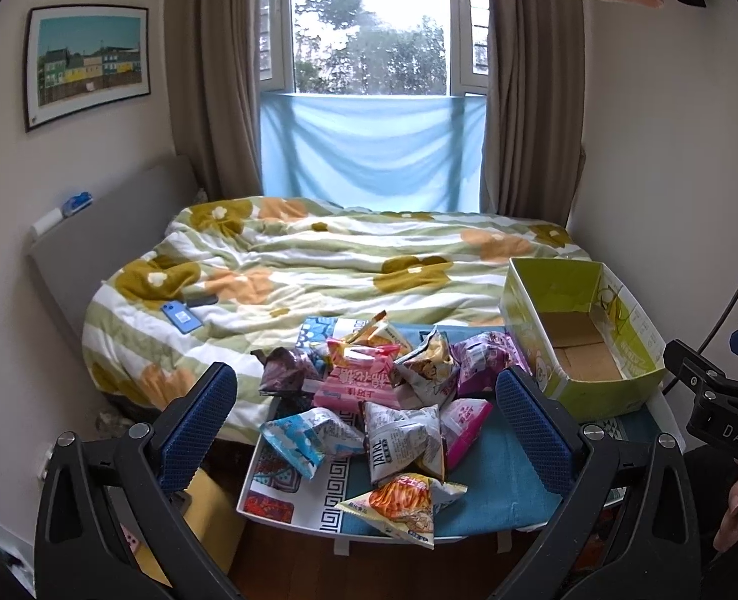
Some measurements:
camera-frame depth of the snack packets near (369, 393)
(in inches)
15.4 inches
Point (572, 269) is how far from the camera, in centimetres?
52.3 centimetres
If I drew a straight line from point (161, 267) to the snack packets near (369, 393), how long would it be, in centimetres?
89.5 centimetres
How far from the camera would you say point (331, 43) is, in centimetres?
112.3 centimetres
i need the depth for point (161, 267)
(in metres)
0.881 metres
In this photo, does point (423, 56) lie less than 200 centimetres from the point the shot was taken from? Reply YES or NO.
YES
